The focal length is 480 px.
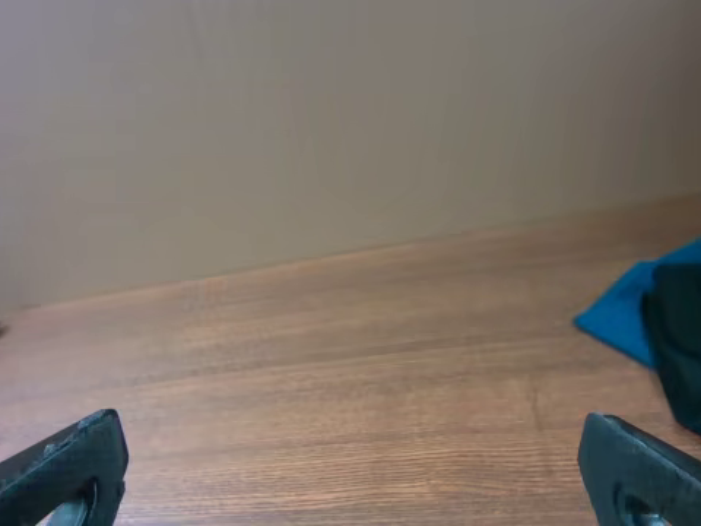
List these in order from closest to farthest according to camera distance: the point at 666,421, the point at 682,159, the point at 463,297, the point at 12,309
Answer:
the point at 666,421, the point at 463,297, the point at 682,159, the point at 12,309

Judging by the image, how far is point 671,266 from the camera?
0.375 meters

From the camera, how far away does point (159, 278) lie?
69.1cm

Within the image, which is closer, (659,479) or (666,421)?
(659,479)

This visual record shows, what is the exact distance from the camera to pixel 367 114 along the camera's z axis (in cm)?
55.2

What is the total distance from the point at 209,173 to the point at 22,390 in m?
0.320

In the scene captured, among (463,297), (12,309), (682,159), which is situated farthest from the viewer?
(12,309)

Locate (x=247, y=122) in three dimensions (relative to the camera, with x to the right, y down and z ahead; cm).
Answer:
(-12.3, -16.9, 56.9)

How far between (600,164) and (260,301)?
1.446 feet

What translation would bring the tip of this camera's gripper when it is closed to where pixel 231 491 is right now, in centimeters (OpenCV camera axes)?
(-8.5, 12.4, 23.6)

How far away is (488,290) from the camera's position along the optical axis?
1.594 feet

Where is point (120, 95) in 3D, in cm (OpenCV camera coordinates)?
(-27.4, -19.9, 56.8)

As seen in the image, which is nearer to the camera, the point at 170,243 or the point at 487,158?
the point at 487,158

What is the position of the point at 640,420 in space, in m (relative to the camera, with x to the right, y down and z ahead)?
(0.191, 0.103, 0.304)

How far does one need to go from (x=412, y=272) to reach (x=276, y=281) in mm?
180

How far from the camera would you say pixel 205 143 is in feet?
1.928

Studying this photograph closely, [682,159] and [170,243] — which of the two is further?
[170,243]

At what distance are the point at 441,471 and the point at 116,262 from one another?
0.563 m

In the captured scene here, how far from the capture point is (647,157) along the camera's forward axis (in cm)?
54.5

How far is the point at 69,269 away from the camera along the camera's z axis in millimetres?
697

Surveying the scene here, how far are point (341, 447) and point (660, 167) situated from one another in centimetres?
49.7

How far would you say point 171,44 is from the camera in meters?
0.535

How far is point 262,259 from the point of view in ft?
2.162

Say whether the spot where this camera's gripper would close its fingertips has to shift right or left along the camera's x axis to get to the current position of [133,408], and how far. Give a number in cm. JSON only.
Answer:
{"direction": "left", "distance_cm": 20.3}

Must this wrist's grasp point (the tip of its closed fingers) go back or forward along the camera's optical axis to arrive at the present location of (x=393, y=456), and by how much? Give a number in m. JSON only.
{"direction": "forward", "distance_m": 0.230}

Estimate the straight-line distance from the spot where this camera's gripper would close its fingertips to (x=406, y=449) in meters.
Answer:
0.254

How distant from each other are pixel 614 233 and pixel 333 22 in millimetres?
389
